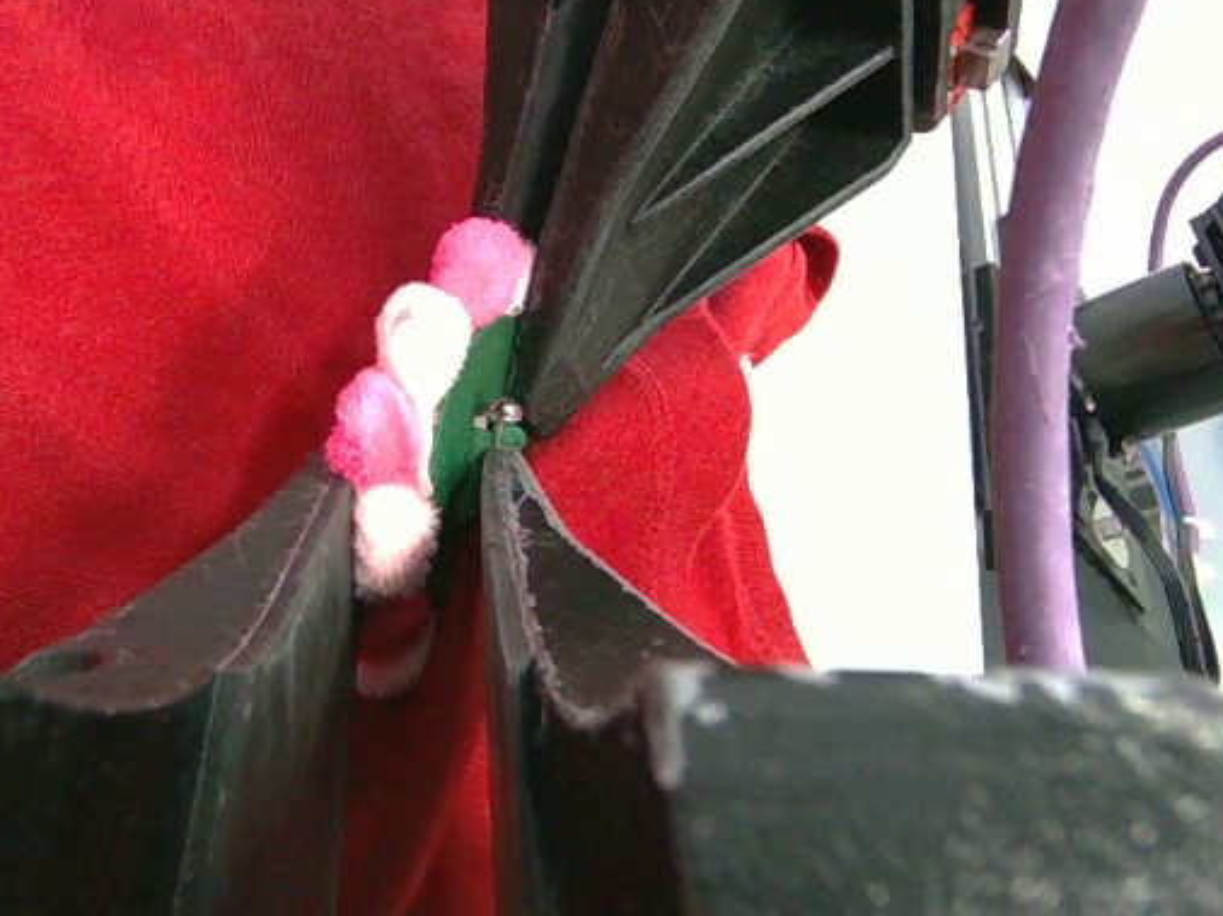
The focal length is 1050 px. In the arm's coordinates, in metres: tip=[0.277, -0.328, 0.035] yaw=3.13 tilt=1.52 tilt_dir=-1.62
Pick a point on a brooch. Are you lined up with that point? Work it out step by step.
Brooch: at (419, 349)
Spot straight below the gripper: (421, 467)
Offset right in the picture ≈ -0.016 m
Offset up in the picture ≈ 0.003 m
Picture right, in the arm's axes = (cos(yaw), sin(yaw)) = (cos(3.13), sin(3.13)) = (-1.000, 0.012)
Picture up, in the arm's axes = (-sin(yaw), cos(yaw)) = (-0.012, -1.000)
Move = offset right · picture right + offset up · picture up = -0.016 · (-1.000, 0.012) + 0.003 · (-0.012, -1.000) = (0.016, -0.003) m
Goal = tip + move = (0.277, -0.328) + (0.016, -0.003) = (0.293, -0.331) m
Length of the move = √(0.016² + (-0.003)²) = 0.016 m
Lined up (within 0.02 m)? 0.016 < 0.02, so yes
